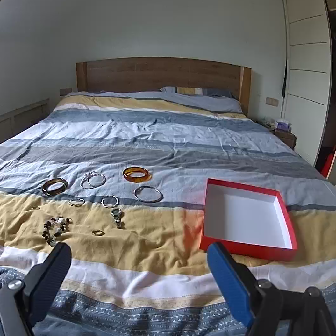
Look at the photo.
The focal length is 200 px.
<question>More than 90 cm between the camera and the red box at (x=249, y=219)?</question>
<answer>No</answer>
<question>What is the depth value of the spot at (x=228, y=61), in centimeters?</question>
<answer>That's 180.0 cm.</answer>
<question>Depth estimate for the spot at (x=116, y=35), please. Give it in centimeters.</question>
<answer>Close to 169.8 cm.</answer>
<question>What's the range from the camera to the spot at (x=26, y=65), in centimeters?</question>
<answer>It's about 144.8 cm away.</answer>
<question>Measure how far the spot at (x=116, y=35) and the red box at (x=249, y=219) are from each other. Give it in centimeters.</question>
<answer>It's about 212.5 cm.</answer>
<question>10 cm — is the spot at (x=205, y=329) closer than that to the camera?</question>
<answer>No</answer>
